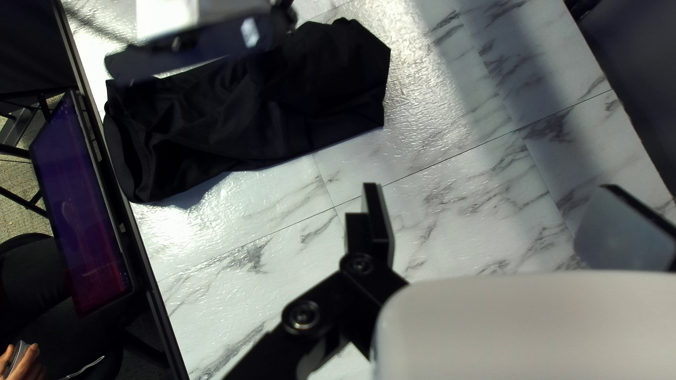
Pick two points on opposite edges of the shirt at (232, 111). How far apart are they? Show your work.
True size ≈ 45.0 cm
Opposite edges: (118, 145), (389, 65)
Size in the image = √((389 − 118)² + (145 − 65)²) = 283 px
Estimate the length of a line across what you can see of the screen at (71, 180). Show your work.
True size ≈ 35.6 cm
Opposite edges: (52, 113), (107, 304)
Size in the image = √((107 − 52)² + (304 − 113)²) = 199 px
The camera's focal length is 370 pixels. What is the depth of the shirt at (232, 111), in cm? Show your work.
Distance = focal length × true size ÷ size in the image = 370 × 45.0 ÷ 283 = 58.8 cm
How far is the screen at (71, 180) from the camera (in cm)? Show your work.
Distance = focal length × true size ÷ size in the image = 370 × 35.6 ÷ 199 = 66.2 cm
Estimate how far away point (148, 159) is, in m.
0.600
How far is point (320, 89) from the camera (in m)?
0.579
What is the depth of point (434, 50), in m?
0.596
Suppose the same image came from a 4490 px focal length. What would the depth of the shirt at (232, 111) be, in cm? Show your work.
Distance = focal length × true size ÷ size in the image = 4490 × 45.0 ÷ 283 = 714.0 cm
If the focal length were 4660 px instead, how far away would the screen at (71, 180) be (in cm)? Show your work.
Distance = focal length × true size ÷ size in the image = 4660 × 35.6 ÷ 199 = 833.6 cm
